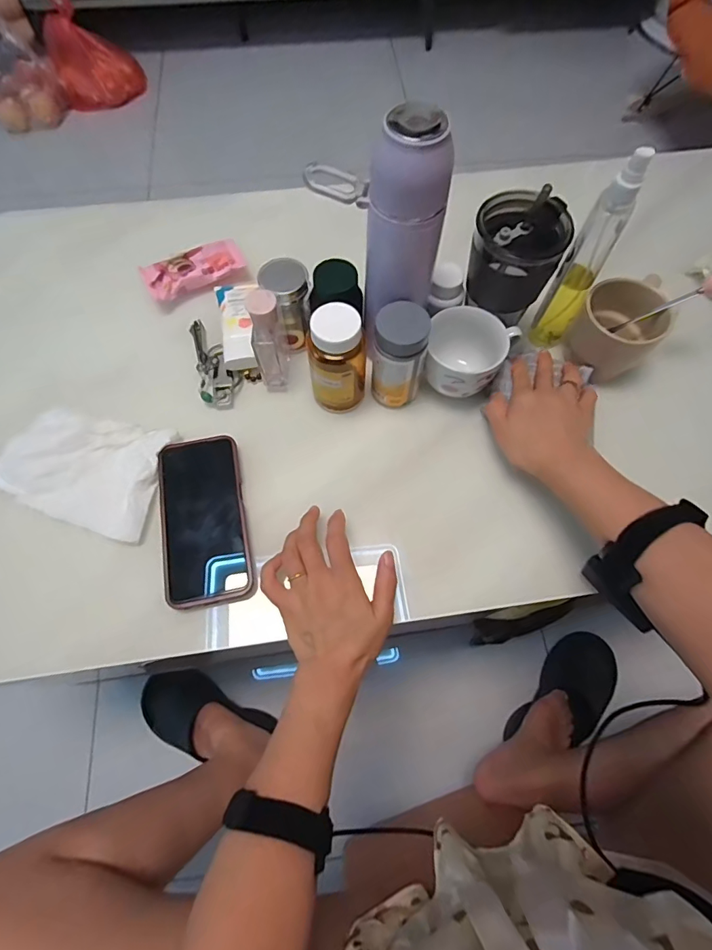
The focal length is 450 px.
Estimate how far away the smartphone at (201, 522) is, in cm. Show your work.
Opposite edges: (189, 441), (213, 605)
Actual size across the line of sight ≈ 15.9 cm
Apparent size = √((213 - 189)² + (605 - 441)²) = 166 px
Depth = focal length × actual size / apparent size = 450 × 15.9 / 166 = 43.1 cm
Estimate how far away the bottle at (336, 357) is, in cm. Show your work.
Opposite edges: (332, 302), (344, 412)
Actual size across the line of sight ≈ 11.0 cm
Apparent size = √((344 - 332)² + (412 - 302)²) = 111 px
Depth = focal length × actual size / apparent size = 450 × 11.0 / 111 = 44.6 cm
